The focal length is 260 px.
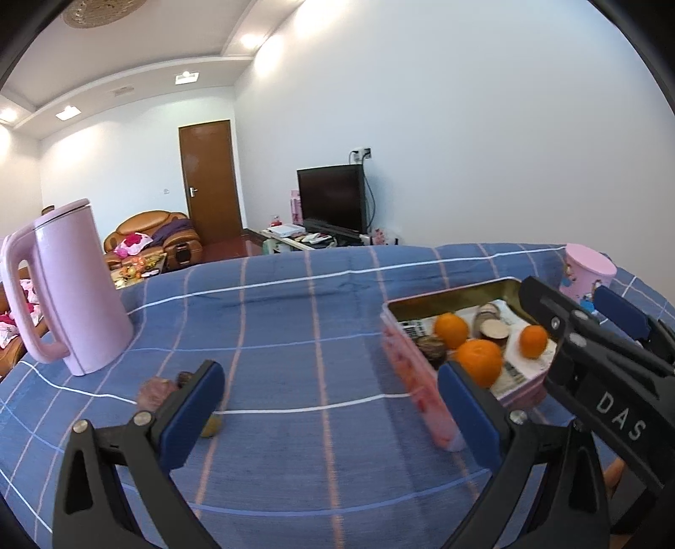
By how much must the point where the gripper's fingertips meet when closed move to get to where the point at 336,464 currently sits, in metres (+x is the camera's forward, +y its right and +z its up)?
(0.016, 0.005, -0.085)

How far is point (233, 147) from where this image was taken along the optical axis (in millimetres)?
3649

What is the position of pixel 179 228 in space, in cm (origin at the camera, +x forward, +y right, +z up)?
(297.0, -201.7, 80.4)

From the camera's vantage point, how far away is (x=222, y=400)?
0.669ft

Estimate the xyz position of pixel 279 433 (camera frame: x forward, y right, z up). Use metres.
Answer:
(0.173, -0.039, -0.111)

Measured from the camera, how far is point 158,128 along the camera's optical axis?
2798 mm

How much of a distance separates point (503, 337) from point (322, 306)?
0.21 metres

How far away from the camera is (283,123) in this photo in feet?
7.41

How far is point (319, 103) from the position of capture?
1710 millimetres

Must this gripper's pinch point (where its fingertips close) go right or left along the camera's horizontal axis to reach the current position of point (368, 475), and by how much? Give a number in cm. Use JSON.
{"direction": "right", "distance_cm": 2.5}

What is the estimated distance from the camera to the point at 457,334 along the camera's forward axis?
0.23 metres

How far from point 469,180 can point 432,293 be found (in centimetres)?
106.9

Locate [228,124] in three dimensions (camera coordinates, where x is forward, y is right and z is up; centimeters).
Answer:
(344.4, -169.6, 273.8)

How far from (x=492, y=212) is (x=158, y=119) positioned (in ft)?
14.81

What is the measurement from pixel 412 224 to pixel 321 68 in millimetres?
1517

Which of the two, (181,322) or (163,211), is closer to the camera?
(181,322)

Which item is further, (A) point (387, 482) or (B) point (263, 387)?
(B) point (263, 387)

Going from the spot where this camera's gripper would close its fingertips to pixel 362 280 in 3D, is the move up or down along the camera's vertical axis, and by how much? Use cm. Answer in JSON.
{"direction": "up", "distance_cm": 4.6}

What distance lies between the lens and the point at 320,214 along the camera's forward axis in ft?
6.25

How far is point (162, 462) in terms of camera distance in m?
0.05

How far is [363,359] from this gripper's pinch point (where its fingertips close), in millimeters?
125

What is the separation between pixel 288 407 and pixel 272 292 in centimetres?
16.0

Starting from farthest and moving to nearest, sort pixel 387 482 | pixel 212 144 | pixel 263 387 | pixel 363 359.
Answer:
1. pixel 212 144
2. pixel 363 359
3. pixel 263 387
4. pixel 387 482

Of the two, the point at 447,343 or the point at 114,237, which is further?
the point at 114,237

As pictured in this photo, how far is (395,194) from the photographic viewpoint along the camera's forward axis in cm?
144.6

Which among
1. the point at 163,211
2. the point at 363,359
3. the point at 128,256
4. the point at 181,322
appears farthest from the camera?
the point at 163,211

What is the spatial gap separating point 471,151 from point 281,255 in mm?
1113
